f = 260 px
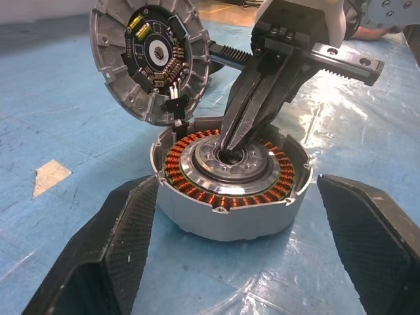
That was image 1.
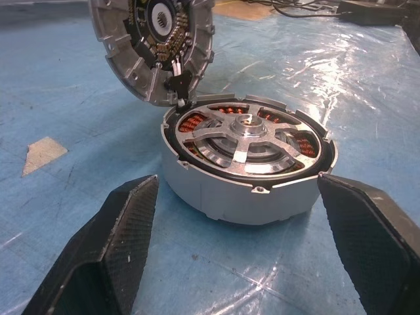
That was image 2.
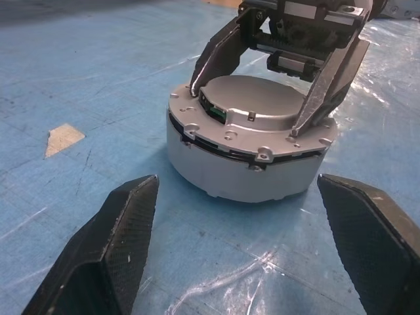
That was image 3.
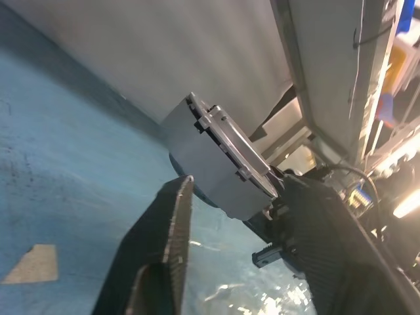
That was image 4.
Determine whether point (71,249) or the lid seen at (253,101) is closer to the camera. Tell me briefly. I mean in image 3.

Should be point (71,249).

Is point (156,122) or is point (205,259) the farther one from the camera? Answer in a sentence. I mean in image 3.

Point (156,122) is deeper.

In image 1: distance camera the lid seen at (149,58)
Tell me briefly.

About 165 millimeters.

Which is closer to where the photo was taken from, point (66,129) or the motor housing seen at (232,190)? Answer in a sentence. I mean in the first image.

Pretty sure it's the motor housing seen at (232,190).

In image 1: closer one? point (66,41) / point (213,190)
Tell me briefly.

Going with point (213,190).

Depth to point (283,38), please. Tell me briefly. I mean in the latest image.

460 millimeters or so.

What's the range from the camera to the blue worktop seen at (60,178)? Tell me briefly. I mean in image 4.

232 millimeters.

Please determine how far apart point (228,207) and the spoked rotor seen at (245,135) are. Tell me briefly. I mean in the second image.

About 40 millimeters, straight-line.

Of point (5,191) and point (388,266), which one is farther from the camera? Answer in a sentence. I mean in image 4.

I think point (5,191).

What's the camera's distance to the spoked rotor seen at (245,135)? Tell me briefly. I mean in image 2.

Approximately 135 millimeters.

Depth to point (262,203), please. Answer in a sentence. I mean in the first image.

It's roughly 125 millimeters from the lens.

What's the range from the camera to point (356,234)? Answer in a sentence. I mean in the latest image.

I'd say 67 millimeters.

